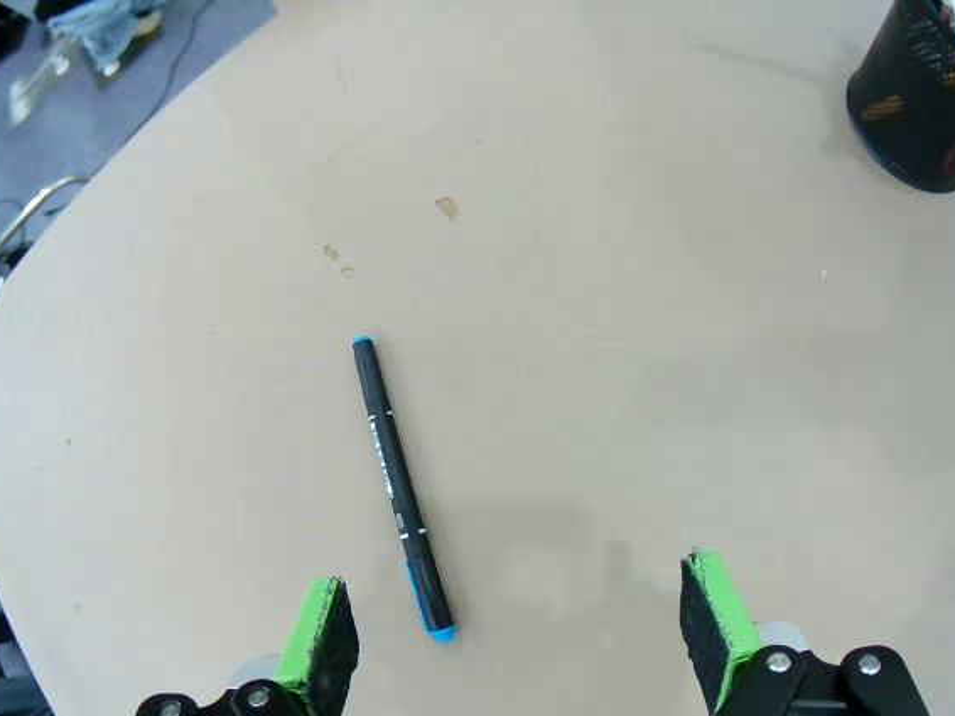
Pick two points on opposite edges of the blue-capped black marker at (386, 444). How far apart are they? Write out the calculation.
Physical size ≈ 13.0 cm
Edge pixels: (356, 338), (443, 640)
Size in the image = √((443 - 356)² + (640 - 338)²) = 314 px
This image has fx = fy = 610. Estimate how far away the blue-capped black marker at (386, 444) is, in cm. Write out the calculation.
Distance from the camera = focal length · physical size / size in the image = 610 · 13.0 / 314 = 25.3 cm
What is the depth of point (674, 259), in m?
0.244
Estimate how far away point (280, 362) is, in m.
0.269
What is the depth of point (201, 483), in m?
0.269
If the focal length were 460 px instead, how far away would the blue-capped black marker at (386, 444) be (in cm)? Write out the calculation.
Distance from the camera = focal length · physical size / size in the image = 460 · 13.0 / 314 = 19.0 cm
